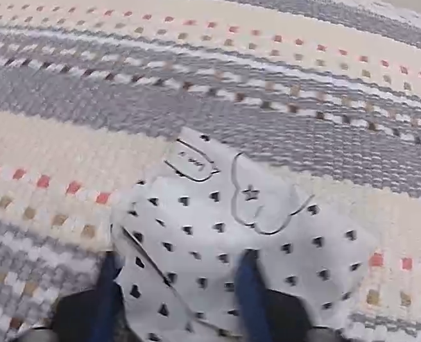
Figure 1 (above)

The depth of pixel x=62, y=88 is 17.9 centimetres.
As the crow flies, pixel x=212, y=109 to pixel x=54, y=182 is 7.5 centimetres.
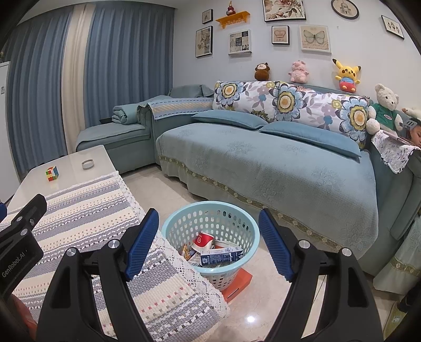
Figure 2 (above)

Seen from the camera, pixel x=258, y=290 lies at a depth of 51.1 centimetres.
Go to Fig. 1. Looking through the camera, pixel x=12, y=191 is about 14.4 centimetres away.
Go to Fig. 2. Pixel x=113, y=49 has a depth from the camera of 153.7 centimetres.
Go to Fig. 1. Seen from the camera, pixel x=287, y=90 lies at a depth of 18.6 centimetres.
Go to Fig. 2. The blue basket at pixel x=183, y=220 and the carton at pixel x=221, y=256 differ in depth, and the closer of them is the carton.
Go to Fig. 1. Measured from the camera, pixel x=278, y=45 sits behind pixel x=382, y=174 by 4.8 centimetres.
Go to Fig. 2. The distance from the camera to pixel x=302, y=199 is 56.8 centimetres.
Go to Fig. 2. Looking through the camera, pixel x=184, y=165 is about 110.9 centimetres away.
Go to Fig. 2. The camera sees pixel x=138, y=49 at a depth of 179.0 centimetres.
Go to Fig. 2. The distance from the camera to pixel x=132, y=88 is 200.9 centimetres.
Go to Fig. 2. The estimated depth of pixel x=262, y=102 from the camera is 116.8 centimetres.
